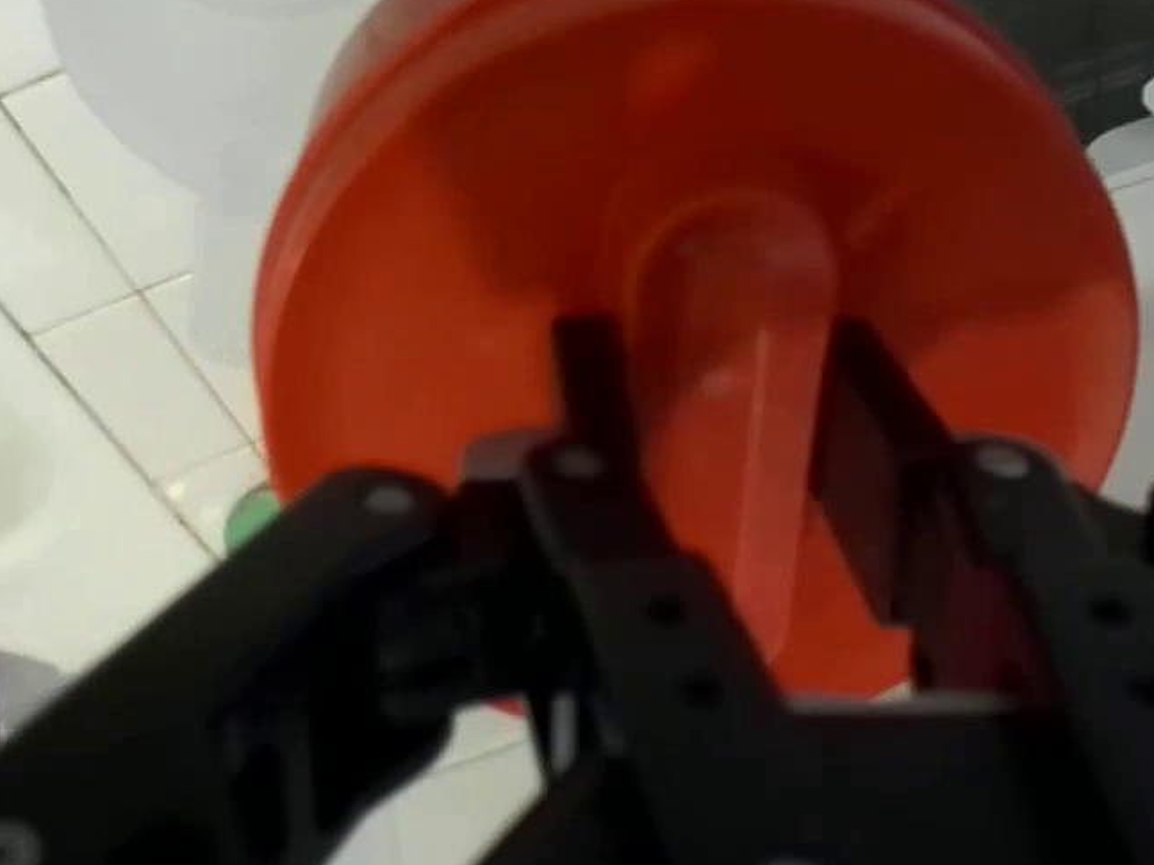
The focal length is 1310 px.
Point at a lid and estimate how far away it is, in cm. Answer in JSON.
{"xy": [673, 127], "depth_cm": 15.4}
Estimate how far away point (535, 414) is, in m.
0.170
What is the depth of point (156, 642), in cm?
10.0
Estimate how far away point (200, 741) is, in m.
0.090
